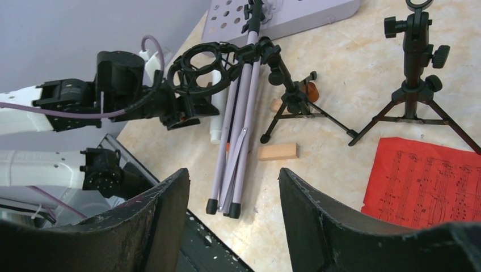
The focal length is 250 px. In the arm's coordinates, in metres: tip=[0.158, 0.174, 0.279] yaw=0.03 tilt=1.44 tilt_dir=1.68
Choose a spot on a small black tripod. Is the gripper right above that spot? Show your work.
Small black tripod: at (416, 90)
Spot straight below the gripper: (330, 238)
Offset right in the image ≈ 0.147 m
Offset up in the image ≈ 0.139 m
Image right, in the arm's axes = (cos(yaw), sin(yaw)) = (cos(0.03), sin(0.03)) = (1.000, 0.030)
Image up, in the arm's axes = (-sin(yaw), cos(yaw)) = (-0.030, 1.000)
Move = offset right * image right + offset up * image up = 0.147 * (1.000, 0.030) + 0.139 * (-0.030, 1.000) = (0.143, 0.143) m
New position = tip + move = (0.158, 0.174) + (0.143, 0.143) = (0.301, 0.317) m
Length of the move = sqrt(0.143^2 + 0.143^2) = 0.202 m
Lined up (within 0.02 m)? 0.202 >= 0.02, so no
